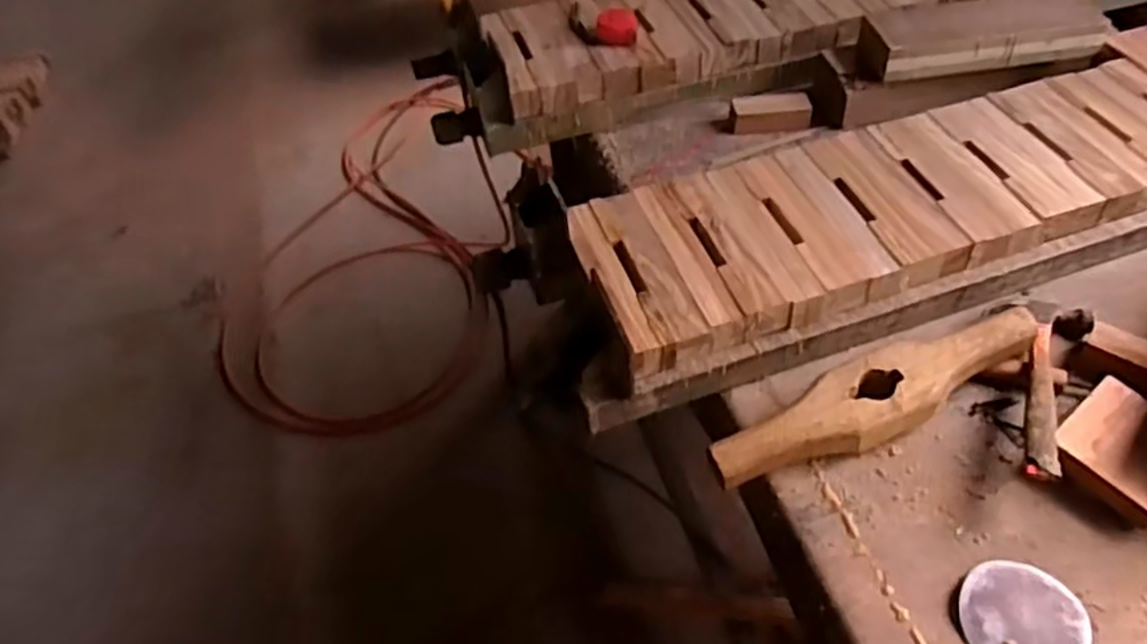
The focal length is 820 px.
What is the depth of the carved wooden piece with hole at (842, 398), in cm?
89.3
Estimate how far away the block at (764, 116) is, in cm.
126.2
